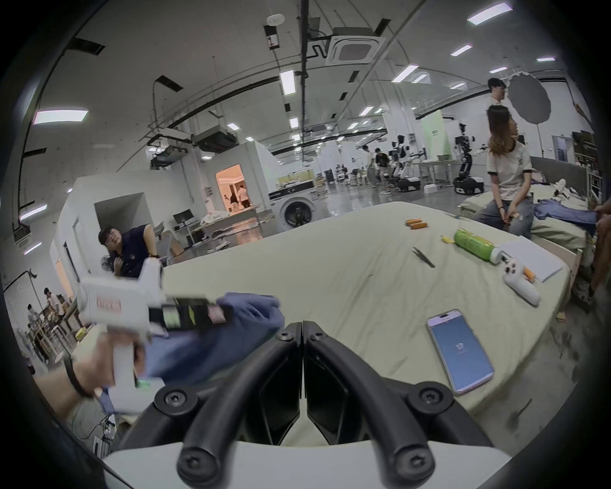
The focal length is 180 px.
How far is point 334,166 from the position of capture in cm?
779.8

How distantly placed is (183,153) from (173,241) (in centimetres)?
328.7

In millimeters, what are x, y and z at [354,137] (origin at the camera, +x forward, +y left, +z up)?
(7383, -2268, 5047)

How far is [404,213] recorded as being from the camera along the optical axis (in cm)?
86.4

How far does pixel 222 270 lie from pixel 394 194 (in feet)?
15.139

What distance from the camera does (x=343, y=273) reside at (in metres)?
0.518

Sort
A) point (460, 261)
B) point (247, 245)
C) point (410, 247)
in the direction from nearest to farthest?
1. point (460, 261)
2. point (410, 247)
3. point (247, 245)

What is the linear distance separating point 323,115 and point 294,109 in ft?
4.936

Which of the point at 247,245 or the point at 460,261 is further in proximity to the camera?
the point at 247,245

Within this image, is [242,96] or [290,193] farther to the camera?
[242,96]

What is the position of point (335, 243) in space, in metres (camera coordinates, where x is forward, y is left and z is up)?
(0.751, -0.126, 0.008)

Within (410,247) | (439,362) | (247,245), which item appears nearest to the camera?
(439,362)

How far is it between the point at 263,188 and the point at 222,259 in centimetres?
634.6

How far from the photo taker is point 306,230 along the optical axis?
3.516ft

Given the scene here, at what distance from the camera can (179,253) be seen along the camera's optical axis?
196.81 inches

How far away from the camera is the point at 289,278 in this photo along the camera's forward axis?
0.580 m

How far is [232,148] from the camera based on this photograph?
20.310 feet

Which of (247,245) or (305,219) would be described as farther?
(305,219)

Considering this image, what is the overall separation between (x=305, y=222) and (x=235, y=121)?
832.2 cm

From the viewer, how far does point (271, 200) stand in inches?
85.62

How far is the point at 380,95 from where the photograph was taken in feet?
16.926

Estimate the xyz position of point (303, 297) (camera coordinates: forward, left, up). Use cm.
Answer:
(46.3, 0.7, -13.9)

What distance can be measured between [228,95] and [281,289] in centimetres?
532.9
